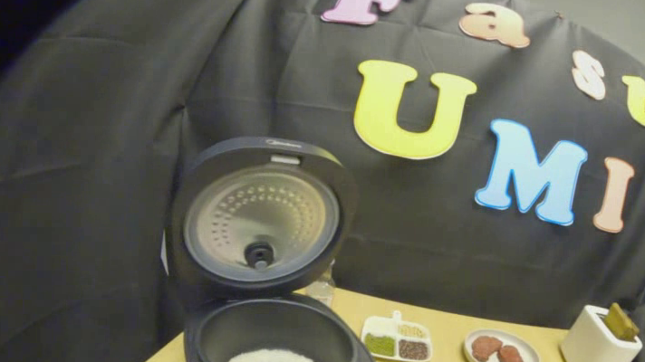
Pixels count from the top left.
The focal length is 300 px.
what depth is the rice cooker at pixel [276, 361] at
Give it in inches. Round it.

It's roughly 15 inches from the lens.

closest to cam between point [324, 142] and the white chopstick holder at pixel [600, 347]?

That's the white chopstick holder at pixel [600, 347].

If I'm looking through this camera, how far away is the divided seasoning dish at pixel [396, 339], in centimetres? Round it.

Close to 55 centimetres.

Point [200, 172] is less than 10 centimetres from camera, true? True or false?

False.

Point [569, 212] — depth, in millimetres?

Roughly 683 millimetres.

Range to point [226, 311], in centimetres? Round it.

Roughly 37 centimetres.

